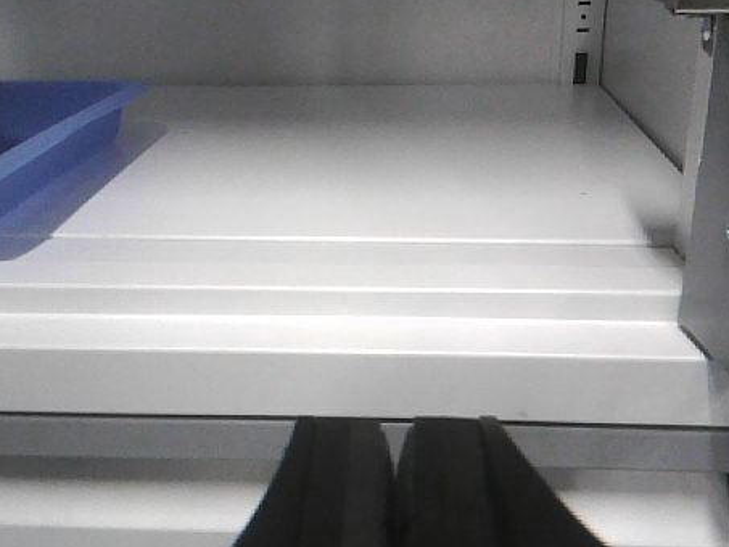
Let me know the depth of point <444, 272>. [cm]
Estimated at 29.5 cm.
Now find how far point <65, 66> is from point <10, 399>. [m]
I'd say 0.480 m.
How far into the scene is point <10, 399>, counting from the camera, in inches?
Its depth is about 10.2 in.
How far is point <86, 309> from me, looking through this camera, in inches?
About 10.7 in.
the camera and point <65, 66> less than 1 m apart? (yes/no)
Yes.
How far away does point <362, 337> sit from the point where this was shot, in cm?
About 25.1 cm.
